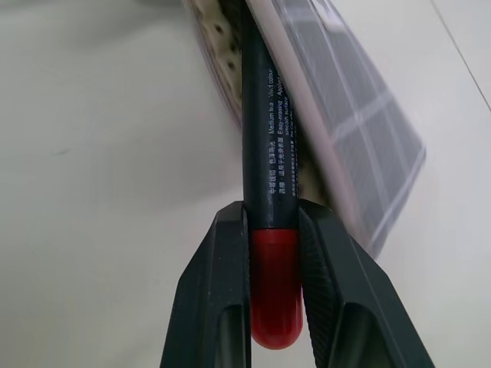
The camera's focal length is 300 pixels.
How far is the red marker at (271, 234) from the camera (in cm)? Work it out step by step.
Real size ≈ 8.9 cm
Edge pixels: (266, 48), (275, 348)
Size in pixels = √((275 − 266)² + (348 − 48)²) = 300 px
Depth = focal length × real size ÷ size in pixels = 300 × 8.9 ÷ 300 = 8.9 cm
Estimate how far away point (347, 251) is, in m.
0.069
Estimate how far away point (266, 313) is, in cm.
8.3
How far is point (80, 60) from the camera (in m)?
0.137
